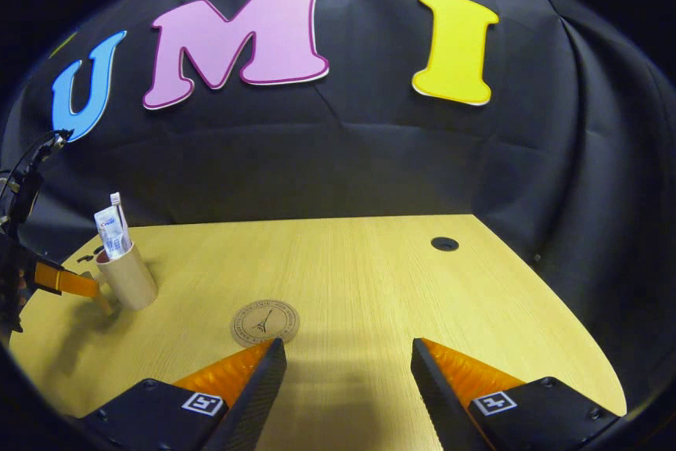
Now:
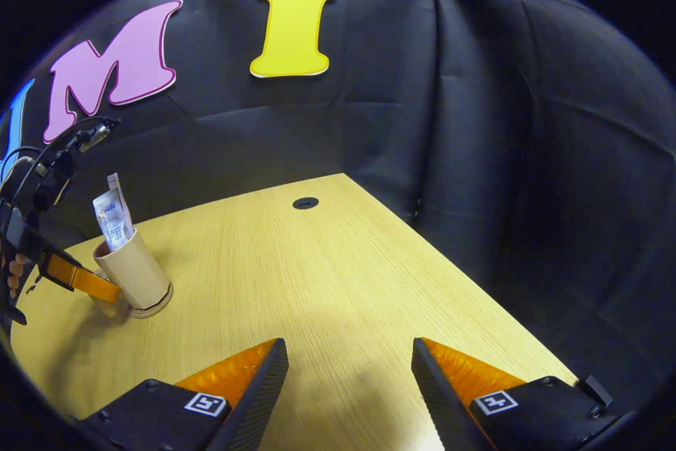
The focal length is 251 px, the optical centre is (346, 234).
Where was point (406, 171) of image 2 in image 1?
[533, 223]
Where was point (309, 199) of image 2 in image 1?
[448, 240]
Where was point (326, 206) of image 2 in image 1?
[467, 252]
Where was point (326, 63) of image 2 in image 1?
[488, 94]
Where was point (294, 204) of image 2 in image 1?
[433, 243]
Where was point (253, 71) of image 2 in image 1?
[415, 85]
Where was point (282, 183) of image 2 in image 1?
[412, 214]
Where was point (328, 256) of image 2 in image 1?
[482, 314]
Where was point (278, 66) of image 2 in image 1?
[441, 86]
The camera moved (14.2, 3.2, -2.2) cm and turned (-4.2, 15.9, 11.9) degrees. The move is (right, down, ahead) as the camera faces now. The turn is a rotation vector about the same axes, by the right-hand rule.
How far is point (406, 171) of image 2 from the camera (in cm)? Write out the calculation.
In image 1: (533, 223)
Lens distortion: too large to triangulate
Depth ≈ 63.3 cm
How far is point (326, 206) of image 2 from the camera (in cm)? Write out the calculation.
In image 1: (467, 252)
Lens distortion: too large to triangulate
Depth ≈ 50.5 cm
